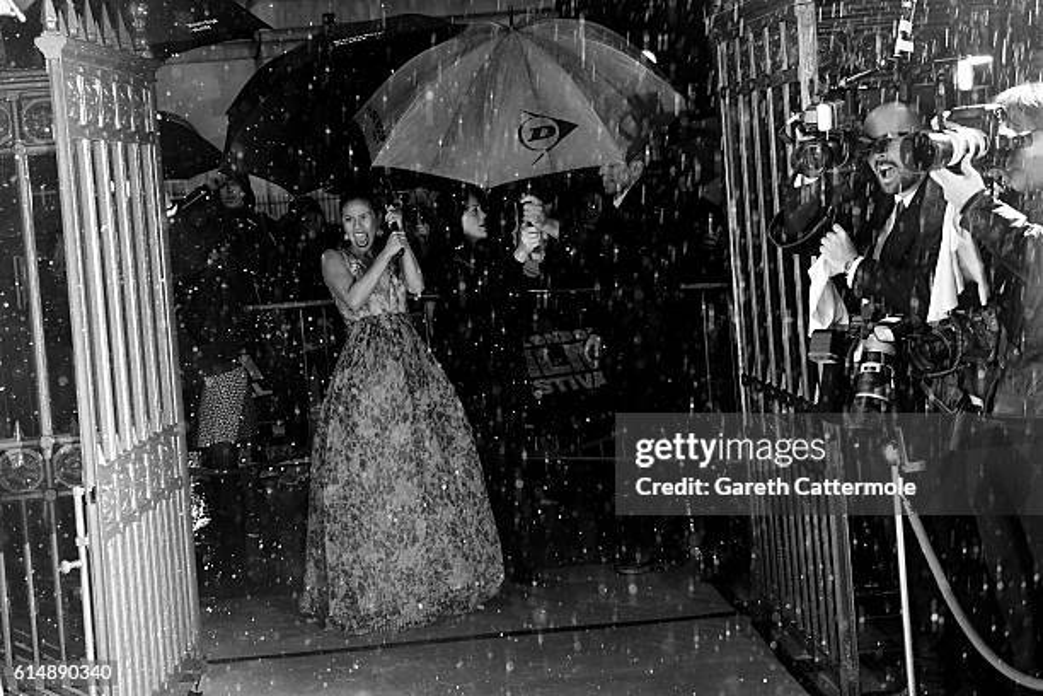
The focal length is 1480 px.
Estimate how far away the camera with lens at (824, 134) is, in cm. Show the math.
Edge pixels: (820, 101), (820, 177)
Actual size ≈ 21.7 cm
Size in pixels = 177 − 101 = 76 px
Distance = focal length × actual size / size in pixels = 1480 × 21.7 / 76 = 422.6 cm
